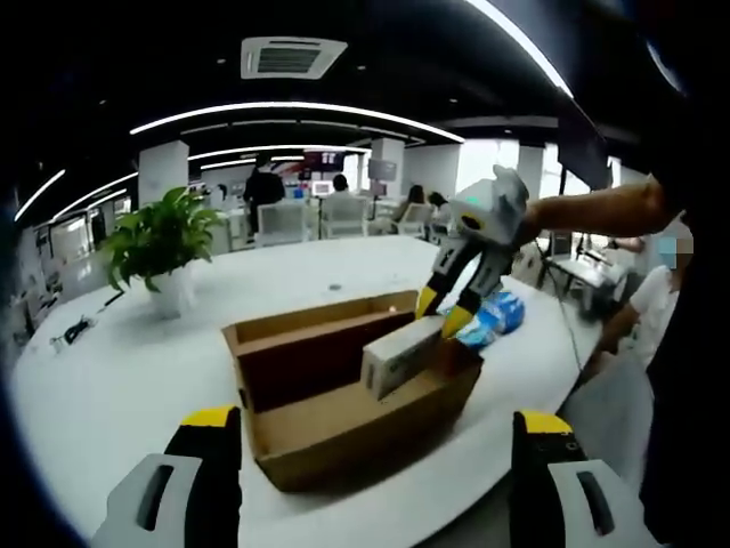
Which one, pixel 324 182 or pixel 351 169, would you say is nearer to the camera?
pixel 324 182

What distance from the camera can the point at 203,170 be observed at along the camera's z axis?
4494 mm

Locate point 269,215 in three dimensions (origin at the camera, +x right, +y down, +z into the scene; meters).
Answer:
(-0.947, -0.745, 1.880)

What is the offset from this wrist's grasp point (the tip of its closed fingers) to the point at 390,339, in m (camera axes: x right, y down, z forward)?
(0.015, -0.011, 0.113)

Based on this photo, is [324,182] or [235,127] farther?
[235,127]

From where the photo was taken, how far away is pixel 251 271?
78.0cm

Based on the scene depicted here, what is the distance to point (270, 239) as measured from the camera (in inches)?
78.83

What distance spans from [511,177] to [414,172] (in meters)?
6.34

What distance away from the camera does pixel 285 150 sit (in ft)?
17.15

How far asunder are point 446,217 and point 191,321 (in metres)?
3.69

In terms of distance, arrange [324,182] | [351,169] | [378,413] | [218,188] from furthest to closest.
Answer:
1. [351,169]
2. [218,188]
3. [324,182]
4. [378,413]

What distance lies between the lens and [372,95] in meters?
3.00

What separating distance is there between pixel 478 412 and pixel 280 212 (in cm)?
211.8

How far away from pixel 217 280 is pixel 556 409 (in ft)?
3.22

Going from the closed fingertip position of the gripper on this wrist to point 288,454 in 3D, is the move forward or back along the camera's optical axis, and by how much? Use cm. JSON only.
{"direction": "forward", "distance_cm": 4.4}

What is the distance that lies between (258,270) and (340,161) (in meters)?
2.79

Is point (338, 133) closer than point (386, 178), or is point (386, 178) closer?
point (386, 178)

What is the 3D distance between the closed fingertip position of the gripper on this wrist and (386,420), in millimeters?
117

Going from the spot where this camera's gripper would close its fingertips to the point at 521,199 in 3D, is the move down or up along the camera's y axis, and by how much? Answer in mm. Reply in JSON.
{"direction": "up", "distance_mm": 150}

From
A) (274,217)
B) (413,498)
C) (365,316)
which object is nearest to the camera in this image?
(413,498)

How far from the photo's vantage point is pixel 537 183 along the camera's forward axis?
133.86 inches

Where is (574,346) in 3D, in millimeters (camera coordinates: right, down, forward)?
(509, 119, 465)

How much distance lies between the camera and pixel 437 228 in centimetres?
363.1

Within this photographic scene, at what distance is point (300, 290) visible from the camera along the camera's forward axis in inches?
25.86

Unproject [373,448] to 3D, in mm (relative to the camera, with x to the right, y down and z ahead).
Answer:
(-5, 166, 237)

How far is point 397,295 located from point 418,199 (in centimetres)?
272.0

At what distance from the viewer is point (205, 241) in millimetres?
474
